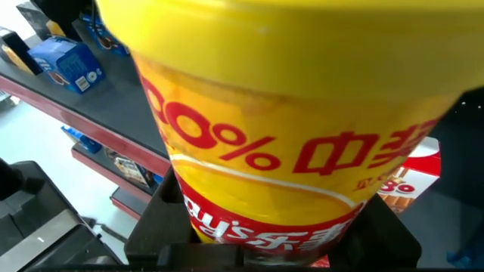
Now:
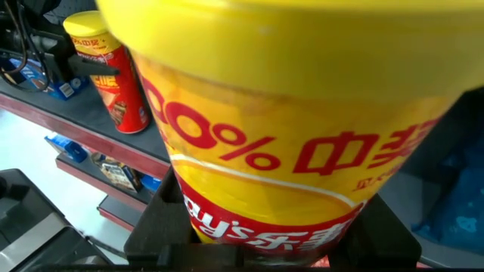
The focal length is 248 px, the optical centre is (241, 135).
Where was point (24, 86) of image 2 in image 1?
[41, 78]
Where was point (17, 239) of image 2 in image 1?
[30, 234]
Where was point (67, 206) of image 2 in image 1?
[81, 194]
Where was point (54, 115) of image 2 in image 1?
[68, 109]
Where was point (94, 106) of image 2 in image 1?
[109, 102]
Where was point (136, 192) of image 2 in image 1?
[148, 186]
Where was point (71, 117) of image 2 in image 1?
[86, 112]
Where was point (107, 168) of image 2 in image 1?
[121, 161]
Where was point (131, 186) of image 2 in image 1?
[143, 180]
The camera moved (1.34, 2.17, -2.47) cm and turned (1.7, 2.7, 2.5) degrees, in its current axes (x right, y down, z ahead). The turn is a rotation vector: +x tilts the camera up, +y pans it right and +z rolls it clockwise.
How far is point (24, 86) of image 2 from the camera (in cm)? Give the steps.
In image 1: (41, 78)
Lens distortion: small
Corrected for the turn = (41, 78) rotated by (-1.7, -2.7, -2.5) degrees = (20, 93)
Parallax in y = 93 − 86 = 7 px, too small to triangulate
Depth ≈ 65.7 cm
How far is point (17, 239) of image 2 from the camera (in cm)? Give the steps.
In image 1: (30, 234)
Lens distortion: small
Corrected for the turn = (30, 234) rotated by (-1.7, -2.7, -2.5) degrees = (11, 257)
Parallax in y = 257 − 239 = 18 px
Pixels from centre = 257 − 135 = 122 px
Depth = (focal length × move down − pixels from centre × move ahead) ÷ parallax = (248 × 2.17 − 122 × (-2.47)) ÷ 18 = (538.16 − (-301.34)) ÷ 18 = 839.5 ÷ 18 = 46.6 cm
